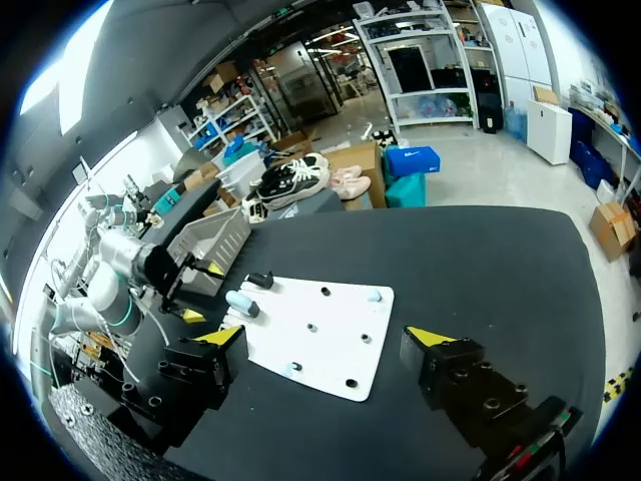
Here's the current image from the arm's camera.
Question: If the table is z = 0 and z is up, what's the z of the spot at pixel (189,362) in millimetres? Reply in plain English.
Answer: It's 220 mm up.

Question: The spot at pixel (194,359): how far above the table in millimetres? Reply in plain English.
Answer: It's 220 mm up.

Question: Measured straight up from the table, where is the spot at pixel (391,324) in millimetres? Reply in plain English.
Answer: Its height is 0 mm.

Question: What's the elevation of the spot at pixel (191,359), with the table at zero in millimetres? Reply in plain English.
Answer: Its height is 220 mm.

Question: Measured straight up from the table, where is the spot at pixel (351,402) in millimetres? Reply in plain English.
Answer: It's 0 mm up.

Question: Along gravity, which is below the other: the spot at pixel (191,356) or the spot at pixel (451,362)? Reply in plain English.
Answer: It's the spot at pixel (451,362).

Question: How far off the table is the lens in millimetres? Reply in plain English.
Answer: The camera is at 266 mm.

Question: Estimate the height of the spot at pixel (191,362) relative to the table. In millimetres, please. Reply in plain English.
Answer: It's 220 mm up.

